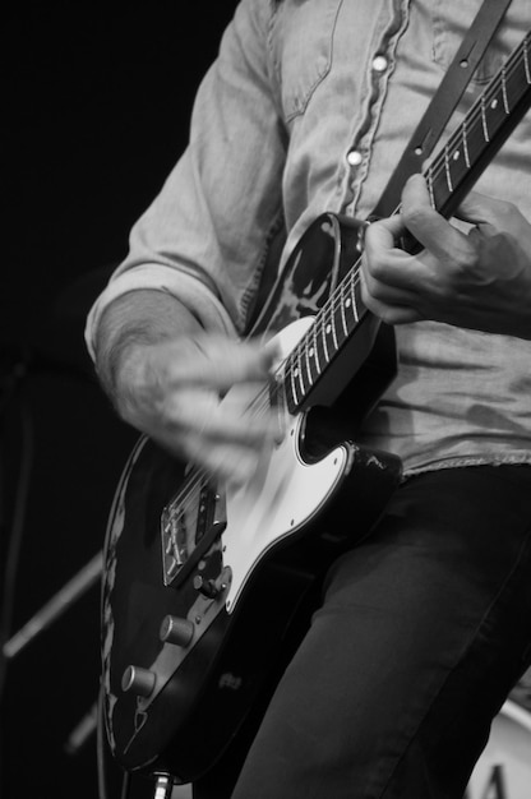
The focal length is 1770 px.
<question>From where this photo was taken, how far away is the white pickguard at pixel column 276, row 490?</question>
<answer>115.1 centimetres</answer>
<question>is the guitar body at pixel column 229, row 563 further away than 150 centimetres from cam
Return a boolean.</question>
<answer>false</answer>
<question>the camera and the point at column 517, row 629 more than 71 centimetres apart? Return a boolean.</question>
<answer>true</answer>
